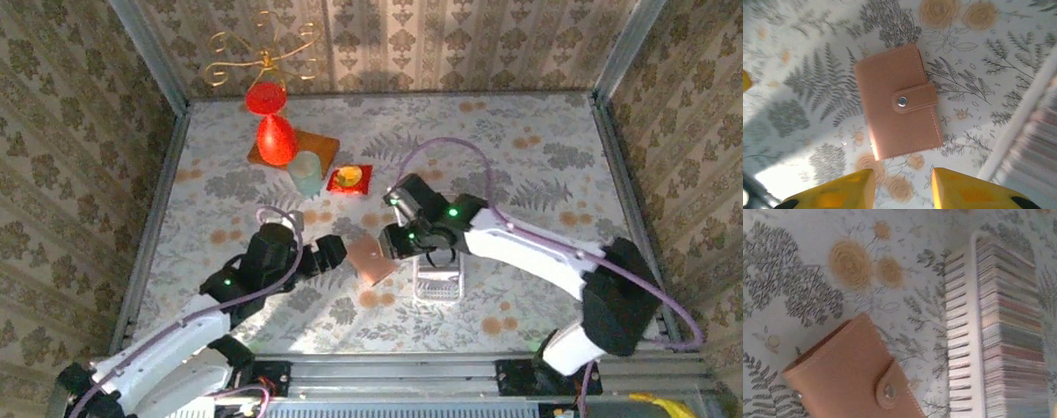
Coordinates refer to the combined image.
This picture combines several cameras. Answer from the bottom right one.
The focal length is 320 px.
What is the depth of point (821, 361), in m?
0.190
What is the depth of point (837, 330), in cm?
21.4
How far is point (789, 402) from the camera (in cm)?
19.9
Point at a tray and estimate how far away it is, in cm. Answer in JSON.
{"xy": [961, 403], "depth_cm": 28.1}
